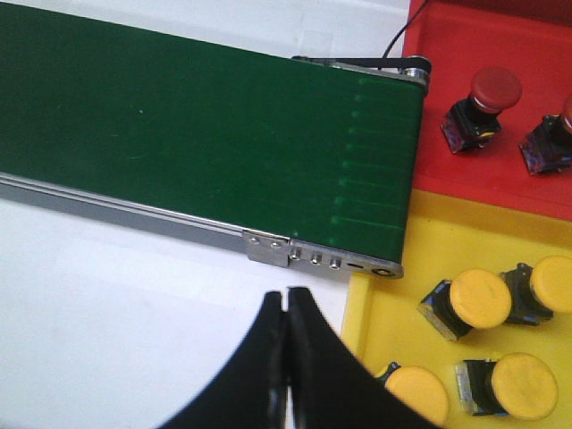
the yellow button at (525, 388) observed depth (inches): 10
